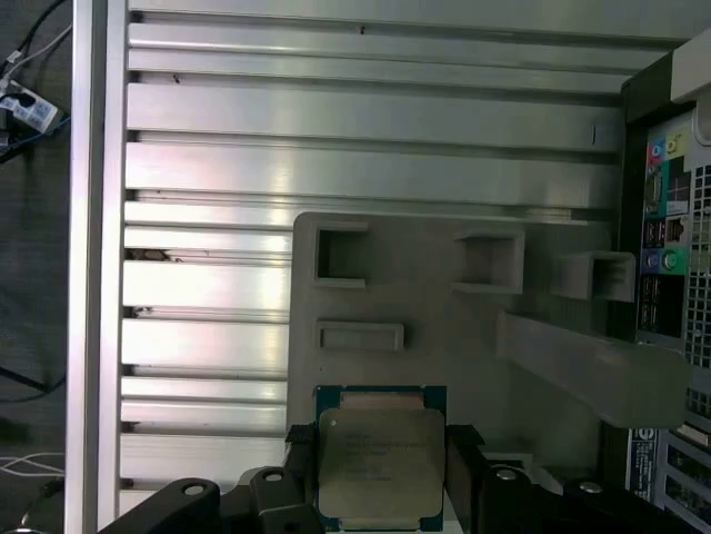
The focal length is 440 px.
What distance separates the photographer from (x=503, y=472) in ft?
0.361

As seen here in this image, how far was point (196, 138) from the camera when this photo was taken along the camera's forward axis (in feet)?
0.974

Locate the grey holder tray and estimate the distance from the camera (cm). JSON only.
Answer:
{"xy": [444, 288], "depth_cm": 29.7}

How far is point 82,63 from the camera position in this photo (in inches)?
11.43

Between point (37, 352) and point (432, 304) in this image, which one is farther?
point (37, 352)

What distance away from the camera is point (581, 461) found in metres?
0.303

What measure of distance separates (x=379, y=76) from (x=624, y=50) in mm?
172

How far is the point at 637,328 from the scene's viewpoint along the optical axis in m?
0.289

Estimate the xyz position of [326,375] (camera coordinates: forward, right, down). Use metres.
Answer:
(0.295, -0.020, 0.069)

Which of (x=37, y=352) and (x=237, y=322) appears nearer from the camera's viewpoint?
(x=237, y=322)

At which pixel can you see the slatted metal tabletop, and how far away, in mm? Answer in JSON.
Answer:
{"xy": [333, 168], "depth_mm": 299}

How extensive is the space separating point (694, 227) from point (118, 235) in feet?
1.168

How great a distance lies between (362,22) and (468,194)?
0.137 metres

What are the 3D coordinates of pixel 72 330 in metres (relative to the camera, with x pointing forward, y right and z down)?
(0.295, -0.192, 0.040)

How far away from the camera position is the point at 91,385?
0.982ft

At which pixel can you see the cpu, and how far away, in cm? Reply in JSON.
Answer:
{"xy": [379, 463], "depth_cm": 14.1}

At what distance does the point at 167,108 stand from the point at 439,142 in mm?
186

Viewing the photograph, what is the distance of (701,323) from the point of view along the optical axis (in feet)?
0.783

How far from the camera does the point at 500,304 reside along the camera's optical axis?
0.299 metres
